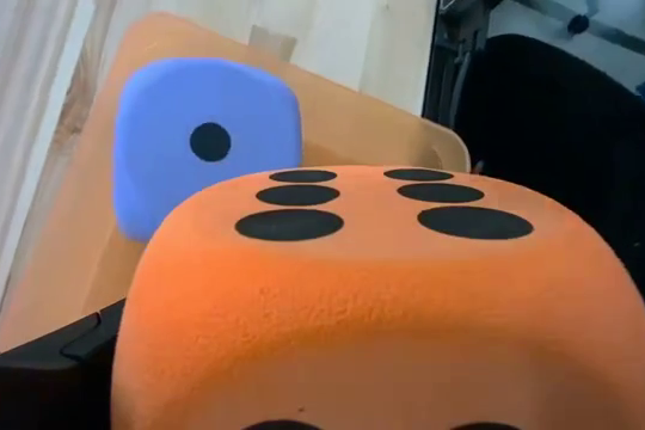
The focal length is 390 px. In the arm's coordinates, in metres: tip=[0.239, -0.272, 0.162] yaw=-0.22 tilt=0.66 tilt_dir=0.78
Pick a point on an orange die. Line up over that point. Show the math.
Orange die: pixel (388, 298)
Going straight down, the gripper lands at: (355, 285)
Offset right in the picture ≈ -0.019 m, after correcting for the viewing angle (in raw pixels, the point is right of the landing spot)
Offset up in the picture ≈ -0.003 m
Picture right, in the arm's axes = (cos(yaw), sin(yaw)) = (cos(-0.22), sin(-0.22)) = (0.976, -0.218)
Picture up, in the arm's axes = (-sin(yaw), cos(yaw)) = (0.218, 0.976)
Move = offset right × picture right + offset up × picture up = -0.019 × (0.976, -0.218) + (-0.003) × (0.218, 0.976) = (-0.019, 0.001) m
New position = tip + move = (0.239, -0.272) + (-0.019, 0.001) = (0.220, -0.271) m
Distance to move = √((-0.019)² + 0.001²) = 0.019 m
Lined up to begin with (within 0.02 m)? 0.019 < 0.02, so yes
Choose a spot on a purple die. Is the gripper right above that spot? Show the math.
Purple die: pixel (208, 142)
Going straight down, the gripper lands at: (355, 285)
Offset right in the picture ≈ -0.036 m
Offset up in the picture ≈ 0.065 m
Picture right, in the arm's axes = (cos(yaw), sin(yaw)) = (cos(-0.22), sin(-0.22)) = (0.976, -0.218)
Picture up, in the arm's axes = (-sin(yaw), cos(yaw)) = (0.218, 0.976)
Move = offset right × picture right + offset up × picture up = -0.036 × (0.976, -0.218) + 0.065 × (0.218, 0.976) = (-0.021, 0.071) m
New position = tip + move = (0.239, -0.272) + (-0.021, 0.071) = (0.218, -0.201) m
Distance to move = √((-0.021)² + 0.071²) = 0.074 m
Lined up (within 0.02 m)? 0.074 ≥ 0.02, so no
